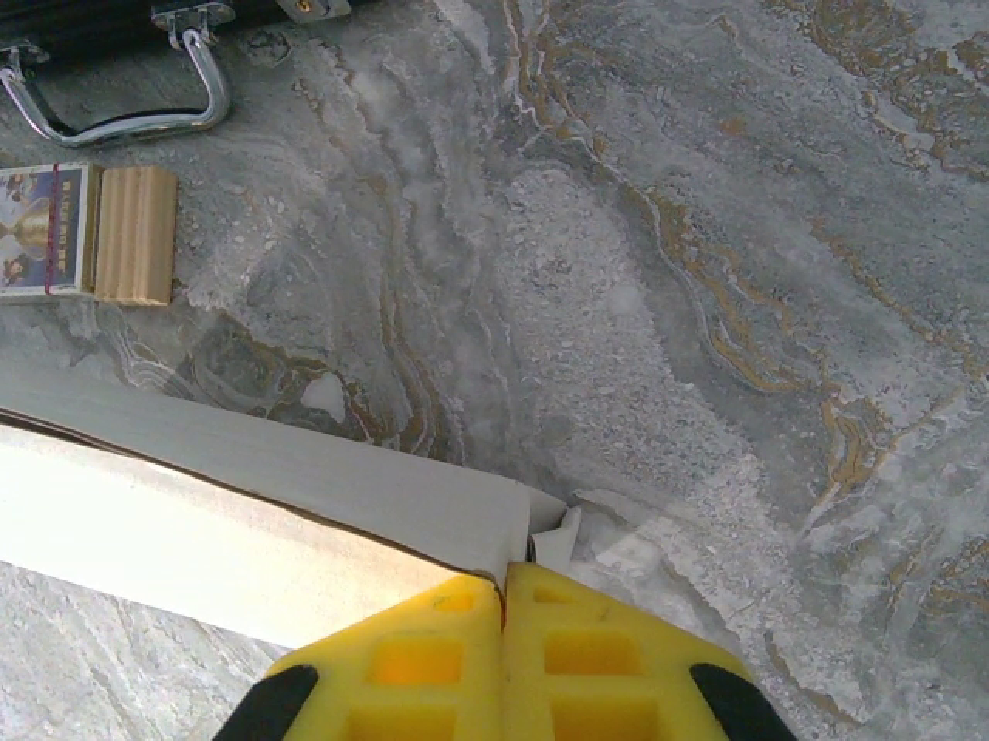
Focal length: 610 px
Output the position of the handle relative to the camera: x, y, z in mm, axes x right, y down, z forward.
Answer: (-153, -112, 269)
